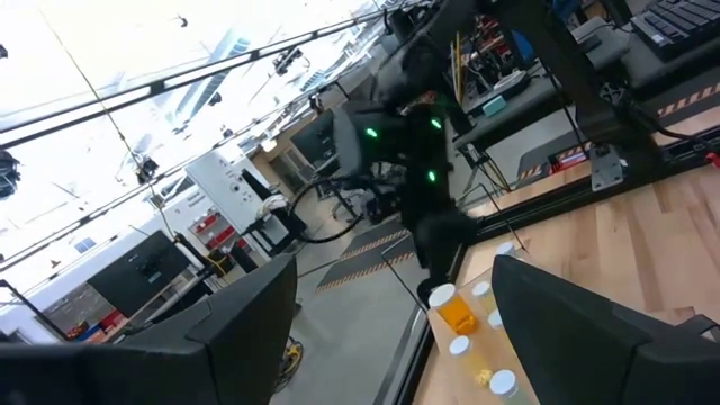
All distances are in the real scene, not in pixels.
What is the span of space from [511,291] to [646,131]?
0.668m

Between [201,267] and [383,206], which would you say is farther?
[201,267]

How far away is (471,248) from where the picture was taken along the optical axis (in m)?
0.805

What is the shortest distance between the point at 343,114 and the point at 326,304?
3.262 metres

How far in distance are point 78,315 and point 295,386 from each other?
222.4 cm

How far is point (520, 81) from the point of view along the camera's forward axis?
1.029m

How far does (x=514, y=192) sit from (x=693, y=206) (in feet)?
1.256

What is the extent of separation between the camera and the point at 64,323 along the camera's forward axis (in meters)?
3.229

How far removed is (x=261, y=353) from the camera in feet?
0.258

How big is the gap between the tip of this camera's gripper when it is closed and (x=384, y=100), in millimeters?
329

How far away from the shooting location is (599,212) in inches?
24.51

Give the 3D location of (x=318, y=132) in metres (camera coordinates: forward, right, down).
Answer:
(4.226, -0.513, -0.853)

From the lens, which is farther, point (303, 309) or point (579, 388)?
point (303, 309)

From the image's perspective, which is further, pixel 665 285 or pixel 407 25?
pixel 407 25

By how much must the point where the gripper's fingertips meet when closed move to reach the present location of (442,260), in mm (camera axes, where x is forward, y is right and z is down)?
(327, 85, 46)

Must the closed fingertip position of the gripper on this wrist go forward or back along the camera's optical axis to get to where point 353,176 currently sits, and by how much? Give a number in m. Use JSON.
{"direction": "forward", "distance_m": 0.292}

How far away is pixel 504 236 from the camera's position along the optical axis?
2.479ft

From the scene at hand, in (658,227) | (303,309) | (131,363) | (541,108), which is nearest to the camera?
(131,363)

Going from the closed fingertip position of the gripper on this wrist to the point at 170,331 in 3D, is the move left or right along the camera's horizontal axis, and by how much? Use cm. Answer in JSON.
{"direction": "left", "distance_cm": 4.3}

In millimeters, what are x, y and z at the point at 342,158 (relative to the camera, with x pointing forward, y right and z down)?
(410, -23, -54)

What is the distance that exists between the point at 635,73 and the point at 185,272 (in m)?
3.213

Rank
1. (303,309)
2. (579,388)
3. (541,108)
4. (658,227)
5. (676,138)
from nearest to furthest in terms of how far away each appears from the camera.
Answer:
1. (579,388)
2. (658,227)
3. (676,138)
4. (541,108)
5. (303,309)

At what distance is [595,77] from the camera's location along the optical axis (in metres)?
0.564

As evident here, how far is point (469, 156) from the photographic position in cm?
108.9

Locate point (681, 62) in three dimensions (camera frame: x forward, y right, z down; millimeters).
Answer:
(740, 653, -294)

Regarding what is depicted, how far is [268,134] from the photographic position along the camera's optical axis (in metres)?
5.053

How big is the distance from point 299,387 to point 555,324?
9.287 ft
